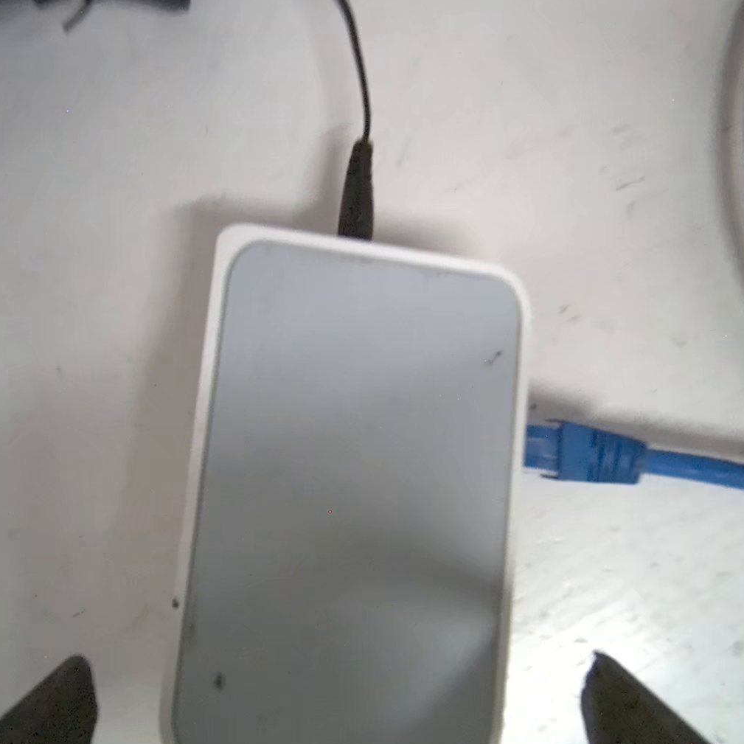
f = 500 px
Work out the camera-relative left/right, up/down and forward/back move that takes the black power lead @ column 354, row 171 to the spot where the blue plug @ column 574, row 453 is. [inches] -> 2.0 in right, 2.5 in down, 0.3 in back
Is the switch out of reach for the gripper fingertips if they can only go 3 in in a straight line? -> No
